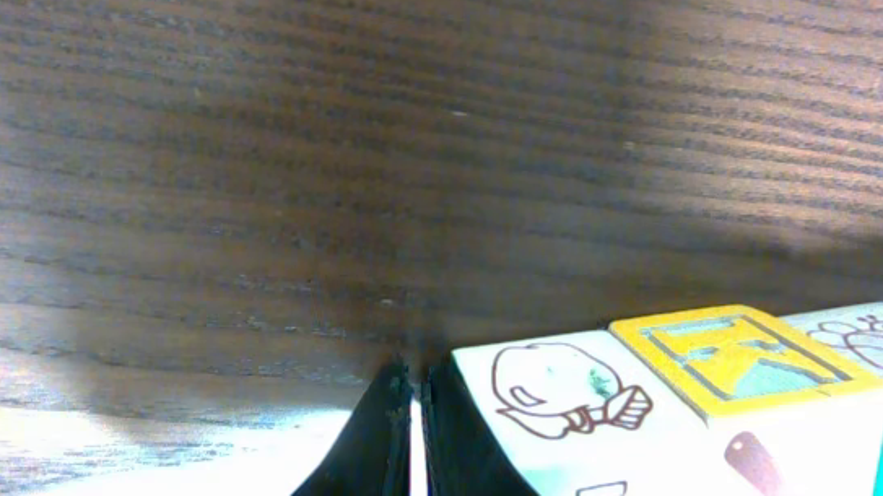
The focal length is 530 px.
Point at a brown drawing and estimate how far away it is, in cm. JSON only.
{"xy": [565, 395], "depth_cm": 8.6}
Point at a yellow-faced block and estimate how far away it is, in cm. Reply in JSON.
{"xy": [742, 365], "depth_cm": 8.9}
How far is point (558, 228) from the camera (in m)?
0.10
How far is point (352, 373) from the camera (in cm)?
9.6
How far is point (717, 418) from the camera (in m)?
0.08
